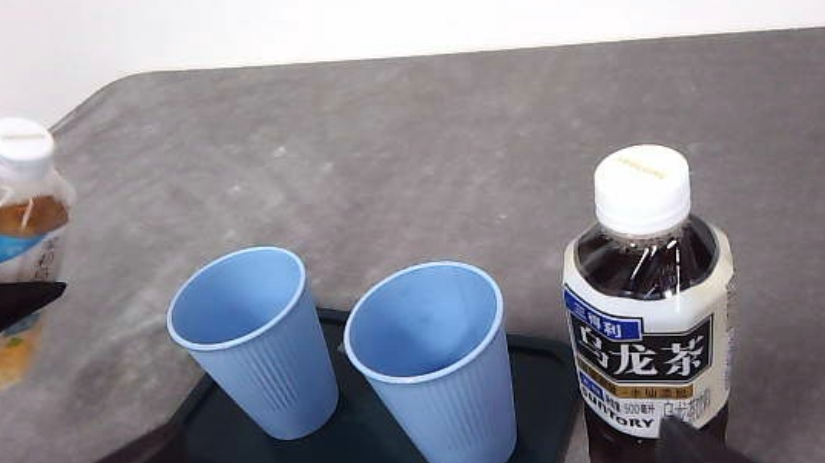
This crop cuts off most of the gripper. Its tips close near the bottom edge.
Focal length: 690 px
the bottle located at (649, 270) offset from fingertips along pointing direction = 4.4 inches
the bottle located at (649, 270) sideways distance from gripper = Right 3.0 inches
